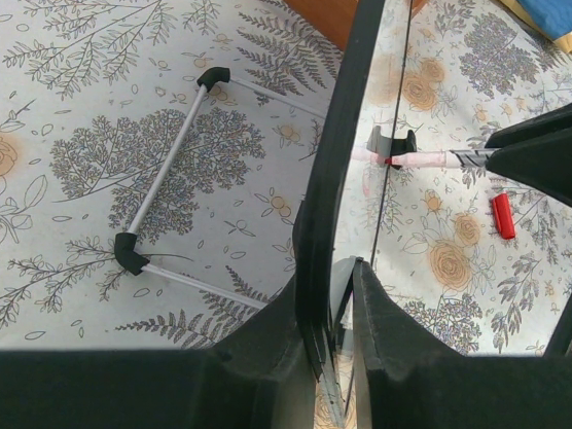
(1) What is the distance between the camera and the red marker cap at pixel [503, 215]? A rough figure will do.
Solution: about 37 cm
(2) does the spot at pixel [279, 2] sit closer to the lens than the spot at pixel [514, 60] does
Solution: yes
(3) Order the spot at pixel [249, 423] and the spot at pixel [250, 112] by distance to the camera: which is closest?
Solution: the spot at pixel [249, 423]
